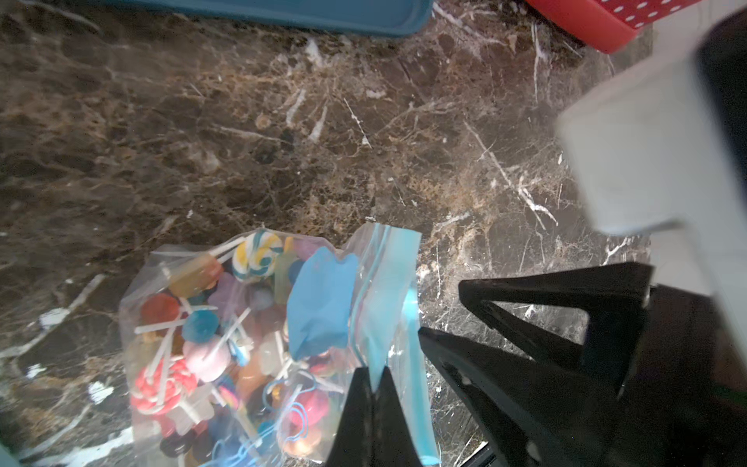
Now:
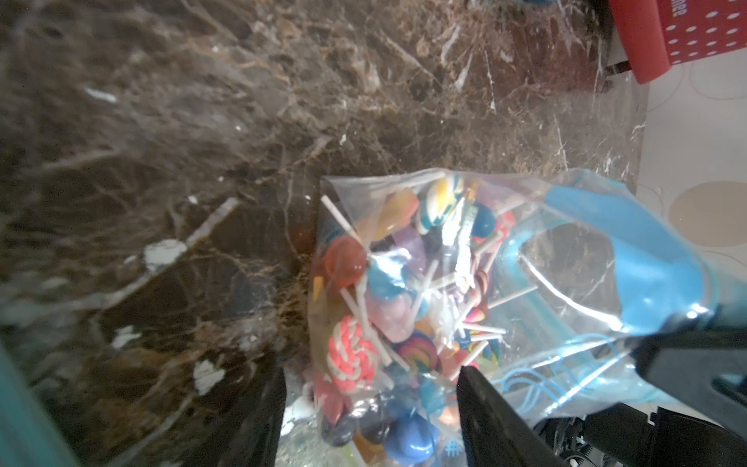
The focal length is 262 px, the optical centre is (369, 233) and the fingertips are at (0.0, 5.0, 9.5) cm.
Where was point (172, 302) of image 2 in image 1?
[64, 347]
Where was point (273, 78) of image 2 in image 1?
[118, 188]
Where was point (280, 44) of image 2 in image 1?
[120, 164]
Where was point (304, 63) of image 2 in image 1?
[143, 170]
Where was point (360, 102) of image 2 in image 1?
[201, 182]
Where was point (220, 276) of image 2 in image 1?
[98, 326]
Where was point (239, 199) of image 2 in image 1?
[105, 274]
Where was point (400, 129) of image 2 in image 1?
[249, 191]
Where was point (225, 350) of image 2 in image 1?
[111, 374]
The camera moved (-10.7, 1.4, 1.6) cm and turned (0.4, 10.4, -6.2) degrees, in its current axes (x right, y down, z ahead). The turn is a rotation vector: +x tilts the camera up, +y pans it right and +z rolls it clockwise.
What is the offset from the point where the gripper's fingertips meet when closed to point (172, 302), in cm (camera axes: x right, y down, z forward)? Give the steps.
Match in image 1: (64, 347)
Lens distortion: small
Corrected for the turn = (64, 347) rotated by (-0.4, -10.4, 6.2) degrees = (-97, 337)
Shift in x = -97 - 172 = -269 px
Pixels from centre = -97 - 369 = -466 px
Depth = (focal length * move right - pixels from centre * move ahead) / shift = (262 * (-10.7) - (-466) * 1.6) / (-269) = (-2803.4 - (-745.6)) / (-269) = -2057.8 / (-269) = 7.6 cm
Right of the camera = (x - centre x) * depth / focal length = (172 - 369) * 7.6 / 262 = -5.7 cm
Down from the camera = (y - centre y) * depth / focal length = (302 - 233) * 7.6 / 262 = 2.0 cm
From the fingertips = (right, down, depth) - fingertips = (-5.7, 2.0, 7.6) - (0.0, 5.0, 9.5) = (-5.7, -3.0, -1.9) cm
Is that point where the fingertips would close? no
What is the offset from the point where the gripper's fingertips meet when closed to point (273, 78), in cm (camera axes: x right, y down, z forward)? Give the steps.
Match in image 1: (118, 188)
Lens distortion: small
Corrected for the turn = (118, 188) rotated by (-0.4, -10.4, 6.2) degrees = (15, 144)
Shift in x = 15 - 273 = -258 px
Pixels from centre = 15 - 369 = -354 px
Depth = (focal length * move right - pixels from centre * move ahead) / shift = (262 * (-10.7) - (-354) * 1.6) / (-258) = (-2803.4 - (-566.4)) / (-258) = -2237 / (-258) = 8.7 cm
Right of the camera ≈ -3.2 cm
Down from the camera ≈ -4.8 cm
From the fingertips = (right, down, depth) - fingertips = (-3.2, -4.8, 8.7) - (0.0, 5.0, 9.5) = (-3.2, -9.8, -0.8) cm
Is that point where the fingertips would close? no
